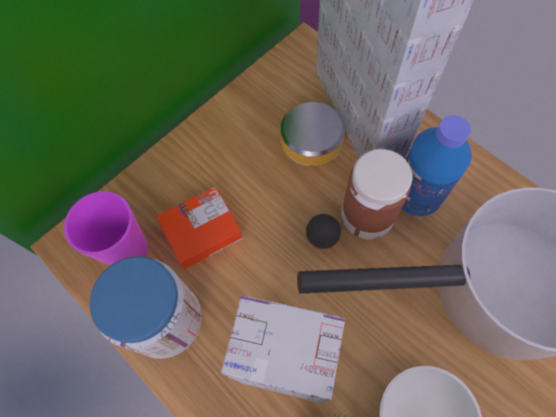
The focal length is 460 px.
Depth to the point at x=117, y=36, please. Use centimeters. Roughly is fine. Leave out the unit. 50
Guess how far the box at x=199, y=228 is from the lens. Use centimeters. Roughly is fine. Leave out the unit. 56
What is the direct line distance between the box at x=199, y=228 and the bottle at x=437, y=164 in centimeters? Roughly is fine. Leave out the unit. 28
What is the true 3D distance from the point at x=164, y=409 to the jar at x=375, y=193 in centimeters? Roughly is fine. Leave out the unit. 102
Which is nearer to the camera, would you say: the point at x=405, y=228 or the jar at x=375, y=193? jar at x=375, y=193
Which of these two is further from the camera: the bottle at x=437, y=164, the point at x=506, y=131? point at x=506, y=131
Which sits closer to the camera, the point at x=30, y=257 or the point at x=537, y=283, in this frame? point at x=537, y=283
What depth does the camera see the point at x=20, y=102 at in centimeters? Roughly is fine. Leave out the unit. 47
